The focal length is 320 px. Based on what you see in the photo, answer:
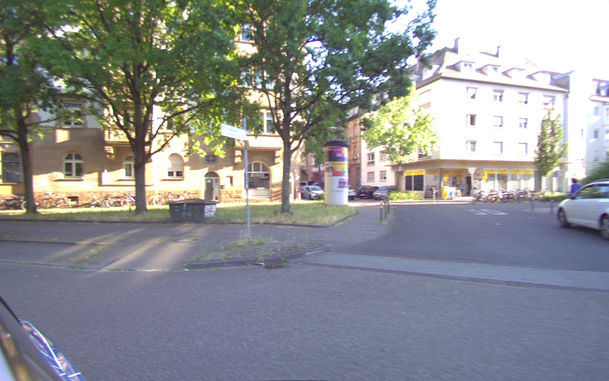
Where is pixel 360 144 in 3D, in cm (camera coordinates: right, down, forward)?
(953, -681, 4945)

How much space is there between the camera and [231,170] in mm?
26489

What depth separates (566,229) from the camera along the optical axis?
9.40m

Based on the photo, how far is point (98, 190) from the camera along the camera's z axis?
23414mm

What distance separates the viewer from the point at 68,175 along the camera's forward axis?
26044 millimetres

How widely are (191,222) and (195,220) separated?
0.21 metres

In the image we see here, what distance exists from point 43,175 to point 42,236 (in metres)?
16.1

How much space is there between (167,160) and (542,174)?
4050 centimetres

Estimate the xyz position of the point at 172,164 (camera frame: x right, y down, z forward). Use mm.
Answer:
(-10206, -1934, 25382)

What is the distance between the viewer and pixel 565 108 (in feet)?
124

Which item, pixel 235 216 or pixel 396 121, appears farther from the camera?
pixel 396 121

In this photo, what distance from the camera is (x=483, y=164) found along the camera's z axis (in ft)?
113

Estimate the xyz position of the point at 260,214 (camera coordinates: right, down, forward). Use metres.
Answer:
(-1.74, 1.08, 14.01)

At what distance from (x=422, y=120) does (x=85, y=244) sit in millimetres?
29653

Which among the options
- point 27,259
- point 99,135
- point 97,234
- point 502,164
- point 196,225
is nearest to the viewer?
point 27,259

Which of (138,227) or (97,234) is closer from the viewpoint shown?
(97,234)

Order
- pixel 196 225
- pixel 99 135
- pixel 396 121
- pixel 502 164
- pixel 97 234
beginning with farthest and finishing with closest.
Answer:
pixel 502 164, pixel 396 121, pixel 99 135, pixel 196 225, pixel 97 234

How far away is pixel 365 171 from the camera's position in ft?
158

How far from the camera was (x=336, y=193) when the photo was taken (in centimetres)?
1893

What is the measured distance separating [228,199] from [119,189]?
8.11 metres

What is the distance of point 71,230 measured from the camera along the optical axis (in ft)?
37.8

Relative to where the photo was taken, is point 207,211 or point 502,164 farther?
point 502,164

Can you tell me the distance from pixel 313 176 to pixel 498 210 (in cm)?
5381
